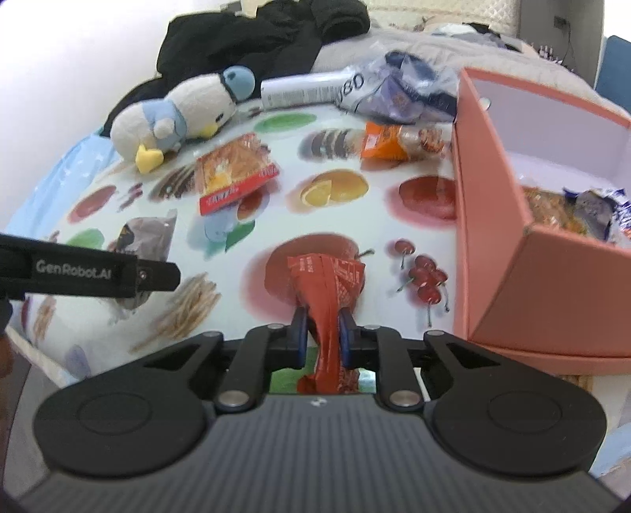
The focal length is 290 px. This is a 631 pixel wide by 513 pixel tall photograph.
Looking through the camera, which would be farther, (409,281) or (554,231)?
(409,281)

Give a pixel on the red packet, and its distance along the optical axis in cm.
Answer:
(329, 291), 13.3 cm

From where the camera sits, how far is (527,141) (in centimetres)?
32.6

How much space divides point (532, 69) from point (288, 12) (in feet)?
2.32

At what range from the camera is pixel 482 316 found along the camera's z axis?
129mm

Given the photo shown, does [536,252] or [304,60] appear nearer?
[536,252]

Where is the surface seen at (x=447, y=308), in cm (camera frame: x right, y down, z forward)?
(9.5, 4.7, 20.1)

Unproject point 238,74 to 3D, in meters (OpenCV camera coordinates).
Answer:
(-0.138, -0.288, 0.422)

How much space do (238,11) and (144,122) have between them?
185.0 centimetres

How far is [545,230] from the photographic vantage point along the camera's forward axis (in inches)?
3.33

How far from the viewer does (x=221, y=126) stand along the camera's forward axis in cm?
46.5

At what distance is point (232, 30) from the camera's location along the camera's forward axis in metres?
0.53

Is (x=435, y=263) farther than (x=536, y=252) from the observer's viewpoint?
Yes

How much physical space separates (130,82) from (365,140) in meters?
1.62

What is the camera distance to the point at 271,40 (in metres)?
0.57

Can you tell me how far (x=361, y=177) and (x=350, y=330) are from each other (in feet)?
0.83

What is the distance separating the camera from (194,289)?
23.4cm

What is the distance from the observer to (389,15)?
1331 millimetres
